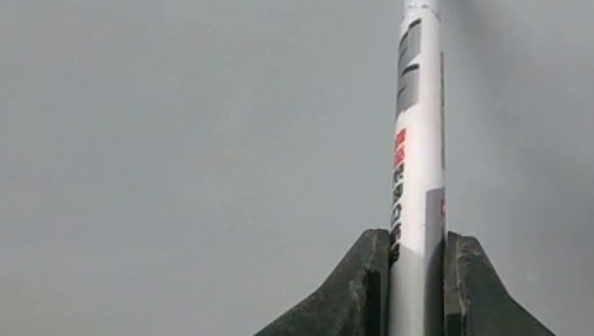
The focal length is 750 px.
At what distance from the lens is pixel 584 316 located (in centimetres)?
26.8

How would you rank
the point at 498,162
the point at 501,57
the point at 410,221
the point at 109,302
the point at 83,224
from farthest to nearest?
the point at 109,302 → the point at 83,224 → the point at 498,162 → the point at 501,57 → the point at 410,221

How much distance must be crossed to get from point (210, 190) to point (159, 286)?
2.05 inches

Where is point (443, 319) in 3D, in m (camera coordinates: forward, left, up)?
(0.122, -0.024, -0.025)

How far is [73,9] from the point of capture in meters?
0.213

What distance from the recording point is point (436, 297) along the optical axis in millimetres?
125

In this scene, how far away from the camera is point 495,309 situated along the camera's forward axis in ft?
0.324

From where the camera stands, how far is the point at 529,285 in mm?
260

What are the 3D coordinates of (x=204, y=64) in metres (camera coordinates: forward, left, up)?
(0.217, 0.025, 0.029)

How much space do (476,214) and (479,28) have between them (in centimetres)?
6.9

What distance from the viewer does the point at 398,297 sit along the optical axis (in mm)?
125

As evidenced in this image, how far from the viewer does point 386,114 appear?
0.720ft

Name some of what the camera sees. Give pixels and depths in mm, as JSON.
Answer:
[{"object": "marker", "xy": [415, 93], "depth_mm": 159}]

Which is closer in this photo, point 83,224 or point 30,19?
point 30,19

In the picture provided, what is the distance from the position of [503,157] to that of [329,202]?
0.191ft

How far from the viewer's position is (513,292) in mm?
263

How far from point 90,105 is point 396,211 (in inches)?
4.76

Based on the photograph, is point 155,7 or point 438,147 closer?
point 438,147
